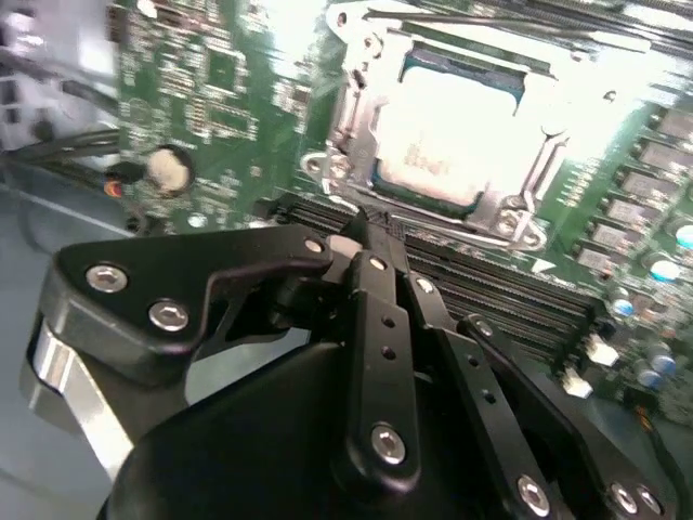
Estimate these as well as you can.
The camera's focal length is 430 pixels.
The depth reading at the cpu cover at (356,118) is 16.1 cm.
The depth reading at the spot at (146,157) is 20.3 cm.
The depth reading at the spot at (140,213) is 20.9 cm.
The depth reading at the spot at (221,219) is 20.8 cm.
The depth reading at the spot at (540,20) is 13.4 cm.
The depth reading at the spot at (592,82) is 13.8 cm.
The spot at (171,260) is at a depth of 8.1 cm.
